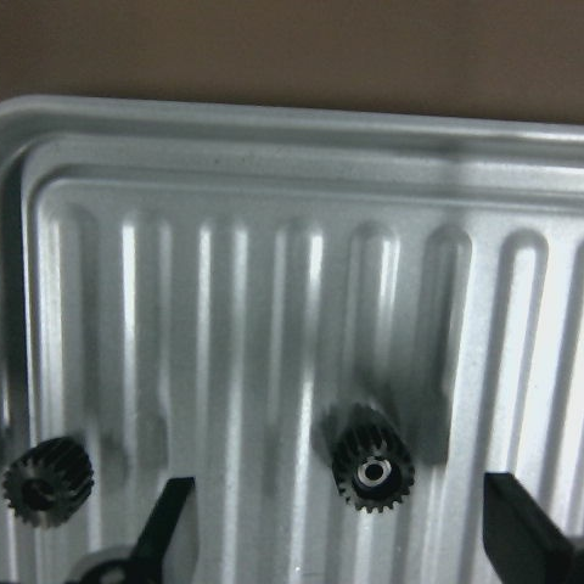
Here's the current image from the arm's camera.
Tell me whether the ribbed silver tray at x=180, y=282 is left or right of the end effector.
left
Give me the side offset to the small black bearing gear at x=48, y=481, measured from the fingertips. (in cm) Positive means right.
-7.6
